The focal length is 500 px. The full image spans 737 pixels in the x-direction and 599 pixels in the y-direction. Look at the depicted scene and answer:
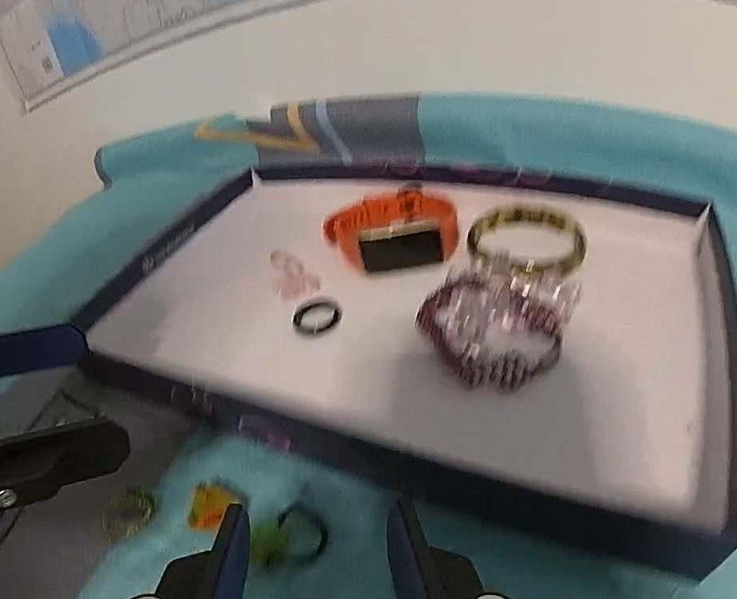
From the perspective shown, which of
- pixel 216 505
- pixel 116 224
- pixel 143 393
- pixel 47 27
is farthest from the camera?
pixel 47 27

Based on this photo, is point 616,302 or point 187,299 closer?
point 616,302

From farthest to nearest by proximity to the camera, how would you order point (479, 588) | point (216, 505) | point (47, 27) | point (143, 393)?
point (47, 27) > point (143, 393) > point (216, 505) > point (479, 588)

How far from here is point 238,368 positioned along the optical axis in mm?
216

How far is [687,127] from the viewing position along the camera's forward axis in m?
0.269

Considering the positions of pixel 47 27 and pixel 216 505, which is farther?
pixel 47 27

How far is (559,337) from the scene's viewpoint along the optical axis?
18.8 cm

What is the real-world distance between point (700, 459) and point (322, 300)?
18.1cm

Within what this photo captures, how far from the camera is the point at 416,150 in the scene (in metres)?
0.375

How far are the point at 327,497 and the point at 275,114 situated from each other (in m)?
0.359

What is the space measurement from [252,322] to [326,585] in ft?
0.463

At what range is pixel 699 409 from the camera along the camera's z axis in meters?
0.152

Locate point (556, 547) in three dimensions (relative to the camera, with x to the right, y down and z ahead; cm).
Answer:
(5.8, 7.0, 12.5)

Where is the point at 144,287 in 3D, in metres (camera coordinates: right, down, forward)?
(-0.130, -0.011, 0.269)

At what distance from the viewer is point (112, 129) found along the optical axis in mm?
552

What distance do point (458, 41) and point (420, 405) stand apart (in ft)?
0.915

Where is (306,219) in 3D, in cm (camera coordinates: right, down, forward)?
(-3.9, -5.3, 31.7)

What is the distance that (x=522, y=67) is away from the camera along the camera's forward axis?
1.038ft

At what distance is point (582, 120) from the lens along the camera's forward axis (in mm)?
302

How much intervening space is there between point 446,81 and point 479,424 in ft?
0.922

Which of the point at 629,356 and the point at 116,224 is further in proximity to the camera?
the point at 116,224

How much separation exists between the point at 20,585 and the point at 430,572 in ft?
0.577

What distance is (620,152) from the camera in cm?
29.6
